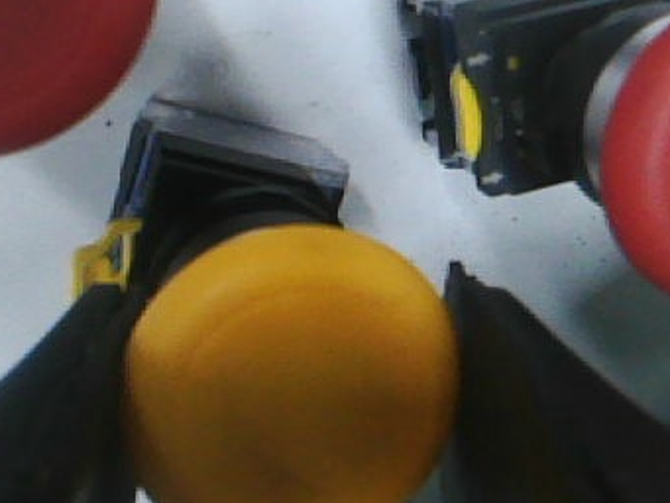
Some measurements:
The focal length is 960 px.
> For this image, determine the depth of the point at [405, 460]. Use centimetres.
around 11.2 centimetres
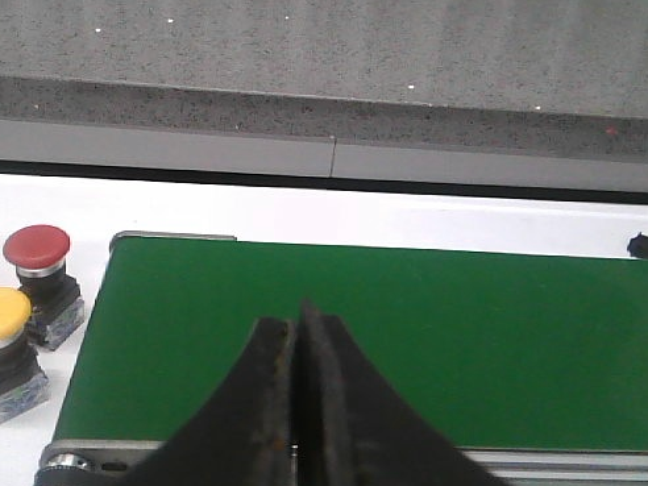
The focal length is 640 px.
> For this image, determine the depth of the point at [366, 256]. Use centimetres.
around 42.4 centimetres
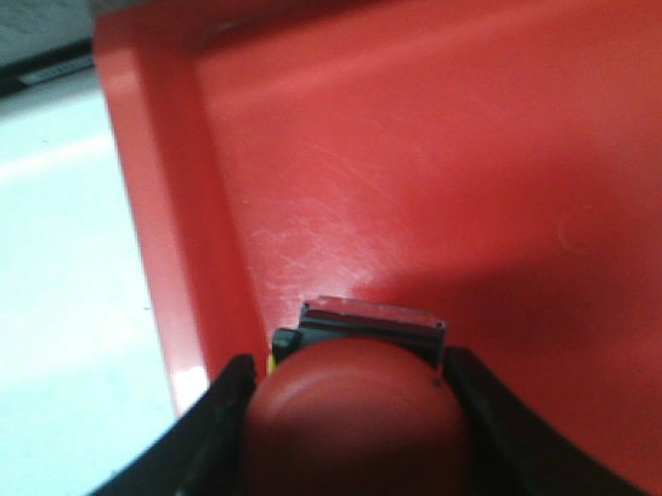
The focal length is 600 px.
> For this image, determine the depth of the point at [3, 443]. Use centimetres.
around 21.9 centimetres
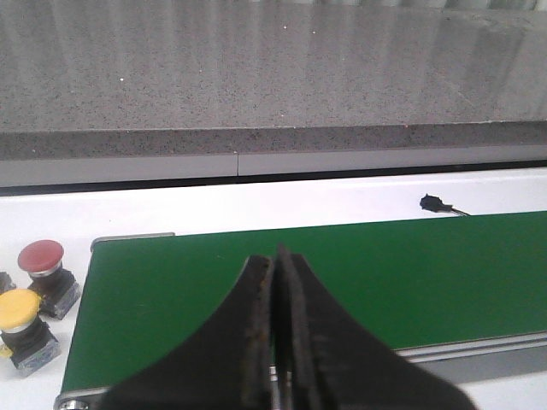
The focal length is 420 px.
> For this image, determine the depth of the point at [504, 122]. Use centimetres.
around 61.7 centimetres
